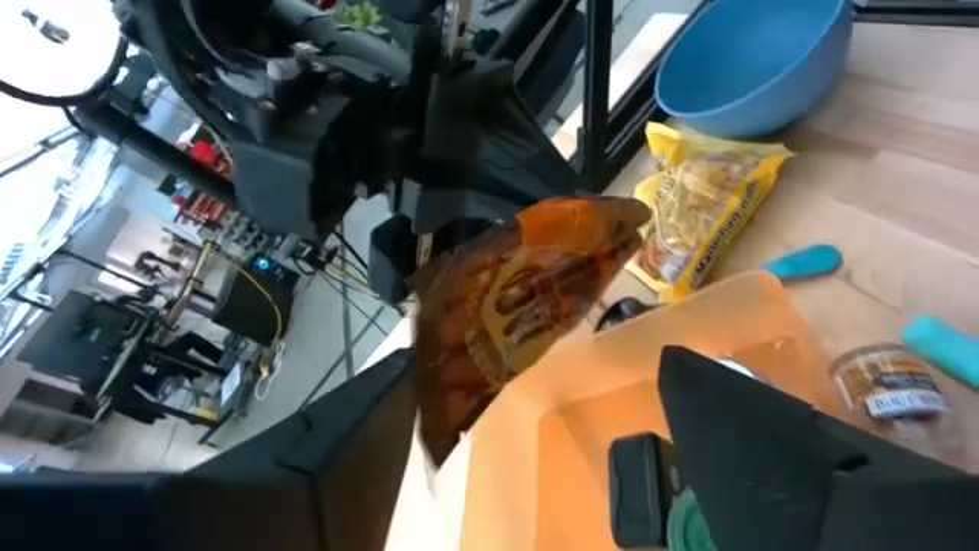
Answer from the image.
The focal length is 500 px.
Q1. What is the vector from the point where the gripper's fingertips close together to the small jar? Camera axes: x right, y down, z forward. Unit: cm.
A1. (17.9, 3.9, 12.0)

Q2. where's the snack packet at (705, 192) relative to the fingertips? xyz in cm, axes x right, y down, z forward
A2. (15.1, -8.6, 26.6)

